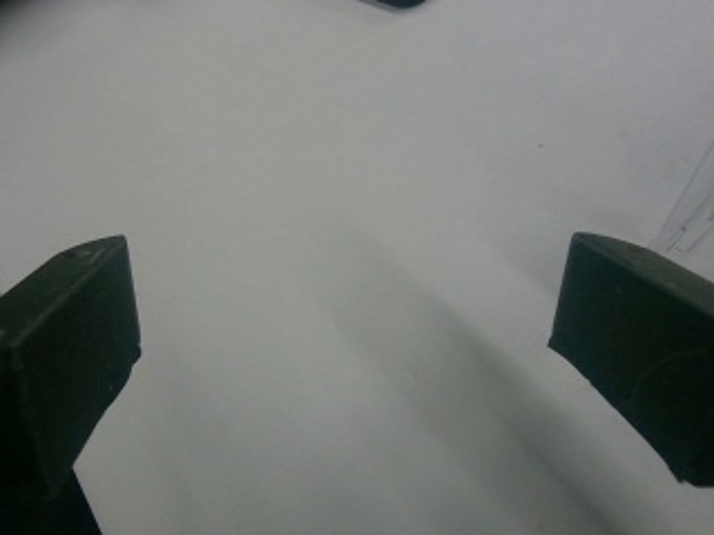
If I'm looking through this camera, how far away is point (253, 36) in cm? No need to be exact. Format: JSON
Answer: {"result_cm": 23}
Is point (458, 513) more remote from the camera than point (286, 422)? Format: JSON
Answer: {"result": false}
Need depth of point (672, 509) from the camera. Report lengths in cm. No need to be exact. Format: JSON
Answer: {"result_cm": 12}
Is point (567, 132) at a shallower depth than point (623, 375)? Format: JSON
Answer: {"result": false}
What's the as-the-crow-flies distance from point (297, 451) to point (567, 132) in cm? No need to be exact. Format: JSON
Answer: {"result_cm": 13}
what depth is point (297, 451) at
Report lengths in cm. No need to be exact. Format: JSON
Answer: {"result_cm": 14}
